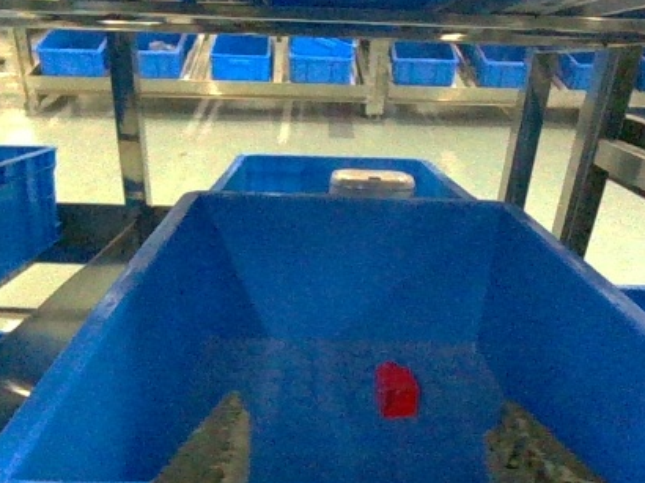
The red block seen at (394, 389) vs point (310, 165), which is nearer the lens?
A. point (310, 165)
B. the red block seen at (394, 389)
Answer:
B
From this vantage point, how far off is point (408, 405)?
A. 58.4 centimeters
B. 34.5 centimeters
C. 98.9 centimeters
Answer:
A
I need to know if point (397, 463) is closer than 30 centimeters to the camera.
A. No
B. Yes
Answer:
A
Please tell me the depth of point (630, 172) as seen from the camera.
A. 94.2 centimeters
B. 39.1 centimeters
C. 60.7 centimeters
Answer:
A
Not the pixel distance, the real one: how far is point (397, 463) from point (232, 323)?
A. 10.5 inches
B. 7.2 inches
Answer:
A
